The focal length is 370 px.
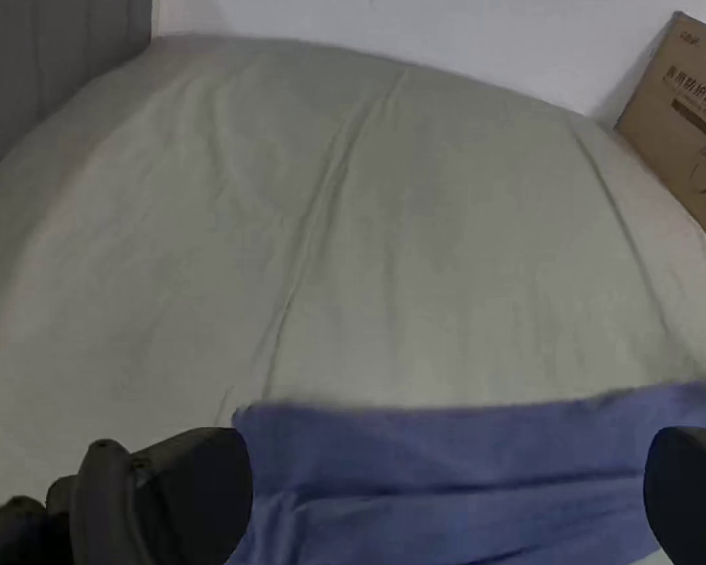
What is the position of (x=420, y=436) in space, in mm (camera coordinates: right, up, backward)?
(47, -118, -269)

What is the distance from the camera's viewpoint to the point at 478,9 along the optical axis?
792mm

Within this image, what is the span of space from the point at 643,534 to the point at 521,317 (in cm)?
25.2

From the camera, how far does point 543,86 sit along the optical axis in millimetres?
940

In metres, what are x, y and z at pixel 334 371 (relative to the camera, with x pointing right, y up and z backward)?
(-0.017, -0.072, -0.302)

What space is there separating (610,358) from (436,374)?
21.0 cm

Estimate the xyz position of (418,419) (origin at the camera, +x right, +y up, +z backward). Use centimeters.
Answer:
(4.7, -10.8, -28.0)

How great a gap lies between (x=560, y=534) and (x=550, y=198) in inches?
19.65

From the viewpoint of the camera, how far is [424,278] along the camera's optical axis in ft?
1.252

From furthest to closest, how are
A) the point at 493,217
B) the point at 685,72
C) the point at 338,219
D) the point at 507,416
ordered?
the point at 685,72
the point at 493,217
the point at 338,219
the point at 507,416

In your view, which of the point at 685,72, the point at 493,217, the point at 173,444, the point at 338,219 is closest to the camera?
the point at 173,444

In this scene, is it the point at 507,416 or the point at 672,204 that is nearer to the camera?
the point at 507,416

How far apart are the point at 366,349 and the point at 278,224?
17.3 cm

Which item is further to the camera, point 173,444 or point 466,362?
point 466,362

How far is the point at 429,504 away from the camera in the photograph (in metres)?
0.231

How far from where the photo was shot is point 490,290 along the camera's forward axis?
383mm

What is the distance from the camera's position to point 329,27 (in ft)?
2.834

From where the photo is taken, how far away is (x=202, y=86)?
2.019 ft

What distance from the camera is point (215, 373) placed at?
286 mm

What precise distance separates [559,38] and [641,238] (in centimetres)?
71.2

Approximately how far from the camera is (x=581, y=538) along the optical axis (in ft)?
0.682

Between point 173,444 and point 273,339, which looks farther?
point 273,339

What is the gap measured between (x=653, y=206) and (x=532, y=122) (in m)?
0.359
